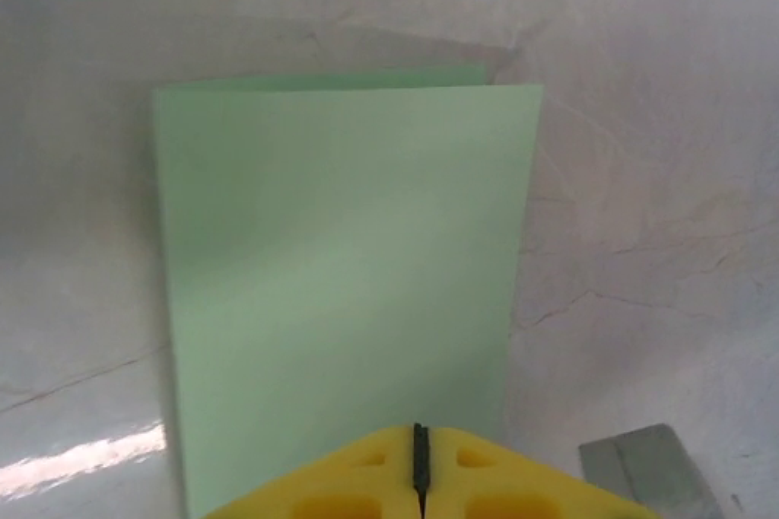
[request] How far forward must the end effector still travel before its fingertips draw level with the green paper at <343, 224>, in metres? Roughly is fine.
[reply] In the gripper's forward direction, the gap from the tips to the green paper at <343, 224> measures 0.06 m.
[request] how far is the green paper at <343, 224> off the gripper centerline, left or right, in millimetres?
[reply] The lateral shift required before the jaws line up with the green paper at <343, 224> is 18 mm left.
